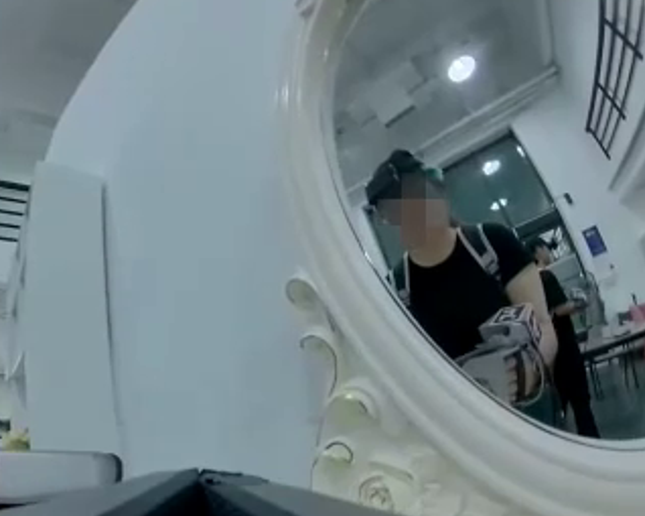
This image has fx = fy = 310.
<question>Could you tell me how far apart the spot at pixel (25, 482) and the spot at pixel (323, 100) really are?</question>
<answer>18.7 inches</answer>
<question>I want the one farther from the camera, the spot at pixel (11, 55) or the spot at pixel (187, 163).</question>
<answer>the spot at pixel (11, 55)</answer>
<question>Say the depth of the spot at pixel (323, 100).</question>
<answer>15.5 inches</answer>
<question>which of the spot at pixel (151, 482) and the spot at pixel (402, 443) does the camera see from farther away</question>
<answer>the spot at pixel (402, 443)</answer>
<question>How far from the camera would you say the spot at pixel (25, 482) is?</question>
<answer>3.2 inches</answer>
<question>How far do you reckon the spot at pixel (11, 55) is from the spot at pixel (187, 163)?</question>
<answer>181.3 inches</answer>
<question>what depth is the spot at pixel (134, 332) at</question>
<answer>25.0 inches</answer>
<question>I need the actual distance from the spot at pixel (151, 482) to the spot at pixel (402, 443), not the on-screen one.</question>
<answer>9.5 inches</answer>
